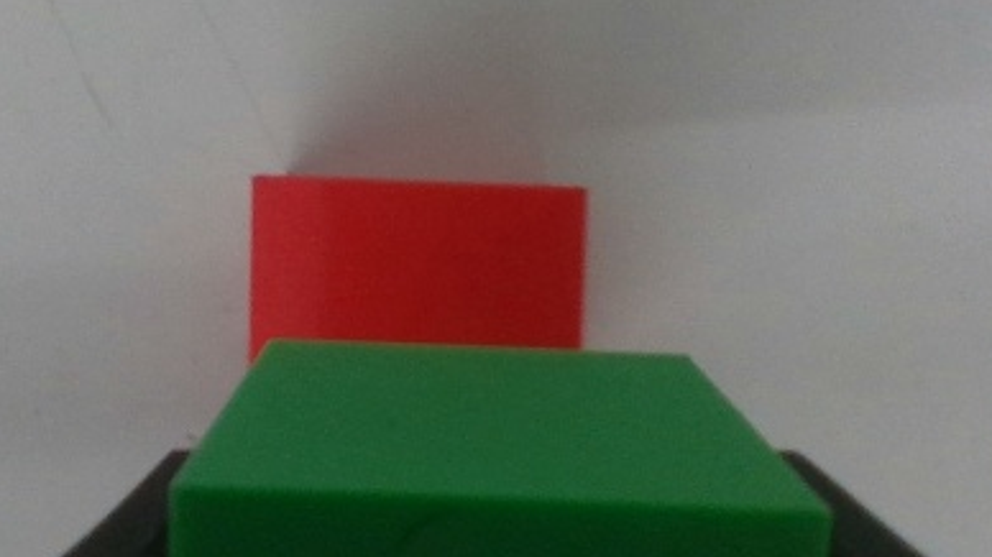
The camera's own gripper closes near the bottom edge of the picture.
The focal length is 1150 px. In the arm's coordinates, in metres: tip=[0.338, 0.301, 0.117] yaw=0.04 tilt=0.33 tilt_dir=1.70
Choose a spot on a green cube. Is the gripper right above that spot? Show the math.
Green cube: at (489, 525)
Where the gripper would land: (471, 551)
Offset right in the picture ≈ 0.001 m
Offset up in the picture ≈ 0.010 m
Picture right, in the arm's axes = (cos(yaw), sin(yaw)) = (cos(0.04), sin(0.04)) = (0.999, 0.040)
Picture up, in the arm's axes = (-sin(yaw), cos(yaw)) = (-0.040, 0.999)
Move = offset right × picture right + offset up × picture up = 0.001 × (0.999, 0.040) + 0.010 × (-0.040, 0.999) = (0.001, 0.010) m
Goal = tip + move = (0.338, 0.301) + (0.001, 0.010) = (0.339, 0.311) m
Length of the move = √(0.001² + 0.010²) = 0.010 m
Lined up (within 0.02 m)? 0.010 < 0.02, so yes
